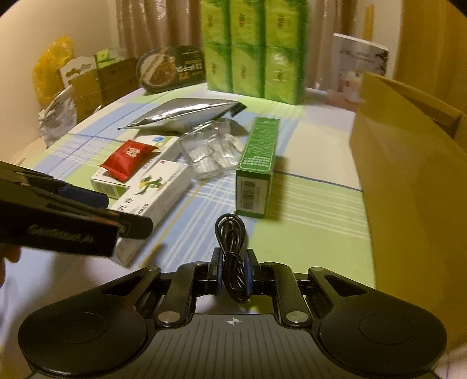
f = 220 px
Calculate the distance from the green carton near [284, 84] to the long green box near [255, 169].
Roughly 347 millimeters.
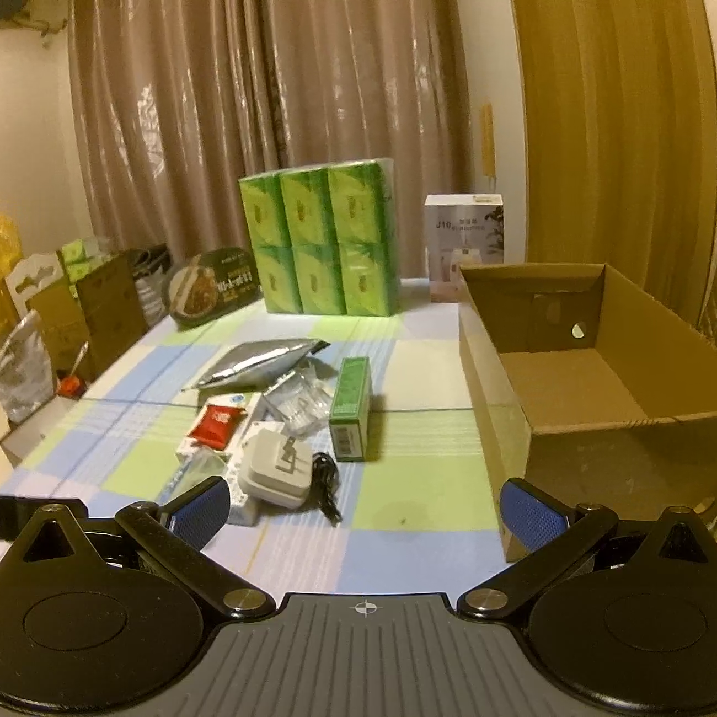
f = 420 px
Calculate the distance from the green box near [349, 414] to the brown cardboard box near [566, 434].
Roughly 211 millimeters.
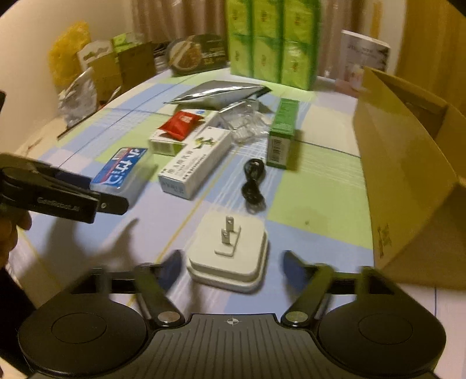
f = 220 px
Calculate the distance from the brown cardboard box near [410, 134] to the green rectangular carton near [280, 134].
Roughly 148 millimeters.
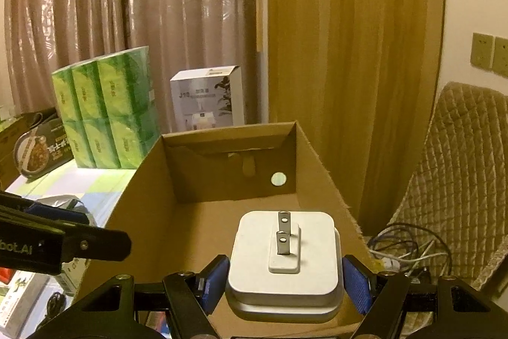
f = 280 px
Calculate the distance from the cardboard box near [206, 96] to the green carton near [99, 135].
Roughly 267 millimeters.
